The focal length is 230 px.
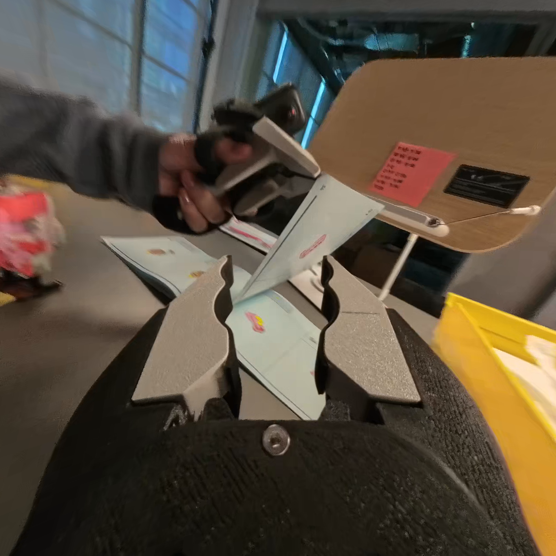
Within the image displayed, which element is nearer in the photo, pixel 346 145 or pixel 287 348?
pixel 287 348

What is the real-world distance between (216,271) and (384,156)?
35.7 cm

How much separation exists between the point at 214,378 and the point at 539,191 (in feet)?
1.234

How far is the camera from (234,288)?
0.296 meters

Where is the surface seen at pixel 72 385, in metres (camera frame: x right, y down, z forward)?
(-0.132, 0.069, 0.150)

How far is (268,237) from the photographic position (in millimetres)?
604

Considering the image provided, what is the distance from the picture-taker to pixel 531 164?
261 mm

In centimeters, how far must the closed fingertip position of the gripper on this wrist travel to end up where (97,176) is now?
17.6

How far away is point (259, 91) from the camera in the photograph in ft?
12.446

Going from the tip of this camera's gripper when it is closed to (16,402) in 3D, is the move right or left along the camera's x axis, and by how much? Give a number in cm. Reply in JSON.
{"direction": "left", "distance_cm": 14.9}

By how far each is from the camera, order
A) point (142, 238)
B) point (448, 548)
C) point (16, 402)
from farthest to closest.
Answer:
point (142, 238)
point (16, 402)
point (448, 548)

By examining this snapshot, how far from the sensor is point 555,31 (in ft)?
5.710

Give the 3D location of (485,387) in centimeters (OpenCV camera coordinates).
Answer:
(13.8, 7.3, 15.5)

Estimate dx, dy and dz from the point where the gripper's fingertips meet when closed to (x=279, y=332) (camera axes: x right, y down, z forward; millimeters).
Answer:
(2, 75, 112)

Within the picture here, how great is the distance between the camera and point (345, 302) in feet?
0.313

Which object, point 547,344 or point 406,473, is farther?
point 547,344

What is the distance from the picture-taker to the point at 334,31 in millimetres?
3075

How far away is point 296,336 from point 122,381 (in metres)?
0.218

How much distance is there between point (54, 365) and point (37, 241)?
0.101 meters

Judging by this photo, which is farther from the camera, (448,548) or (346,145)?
(346,145)

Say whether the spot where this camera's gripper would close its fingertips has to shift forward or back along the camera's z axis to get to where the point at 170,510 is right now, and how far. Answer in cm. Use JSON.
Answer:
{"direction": "back", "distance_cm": 11.2}

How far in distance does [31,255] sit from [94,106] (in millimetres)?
131

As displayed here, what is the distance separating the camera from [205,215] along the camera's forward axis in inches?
8.27

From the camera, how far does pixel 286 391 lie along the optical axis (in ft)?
0.649

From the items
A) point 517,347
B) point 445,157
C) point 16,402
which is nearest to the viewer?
point 16,402

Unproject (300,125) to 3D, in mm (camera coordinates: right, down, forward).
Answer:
(24, -168, 256)

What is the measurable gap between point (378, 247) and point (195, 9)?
11.417ft
